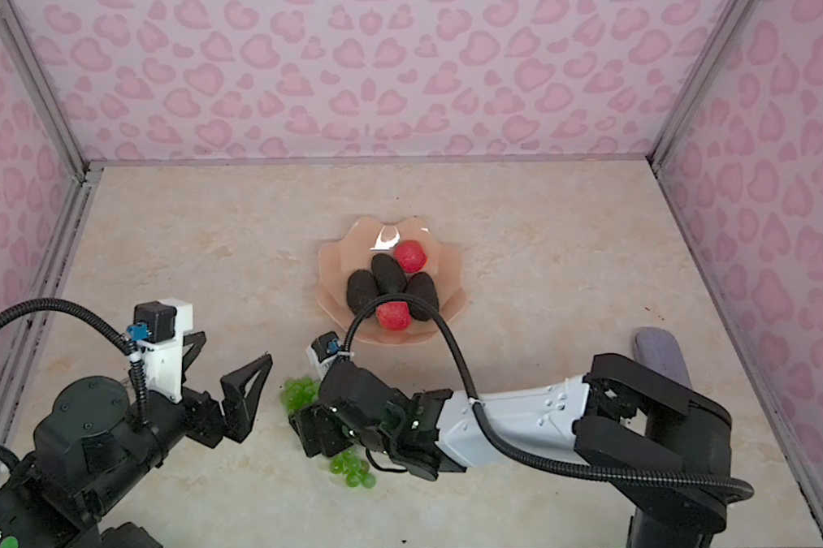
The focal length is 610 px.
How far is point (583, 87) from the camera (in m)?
1.143
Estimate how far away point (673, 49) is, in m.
1.076
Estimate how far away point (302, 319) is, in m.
1.003
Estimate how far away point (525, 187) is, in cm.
119.0
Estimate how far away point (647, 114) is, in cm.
118.6
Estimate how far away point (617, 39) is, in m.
1.061
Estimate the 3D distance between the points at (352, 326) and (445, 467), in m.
0.210
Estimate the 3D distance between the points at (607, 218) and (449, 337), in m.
0.600
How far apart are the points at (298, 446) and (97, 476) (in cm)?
42.4
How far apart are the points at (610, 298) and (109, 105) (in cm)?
97.7
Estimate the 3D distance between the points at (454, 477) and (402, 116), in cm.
65.3
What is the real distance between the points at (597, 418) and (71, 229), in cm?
99.8
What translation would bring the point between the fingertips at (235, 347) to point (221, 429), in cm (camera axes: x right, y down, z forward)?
-0.1, 6.3, -7.4
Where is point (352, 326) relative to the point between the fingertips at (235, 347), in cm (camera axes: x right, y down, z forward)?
13.1, -0.1, 12.0
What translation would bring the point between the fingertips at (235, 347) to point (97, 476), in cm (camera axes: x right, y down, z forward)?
-8.1, 6.5, -17.6
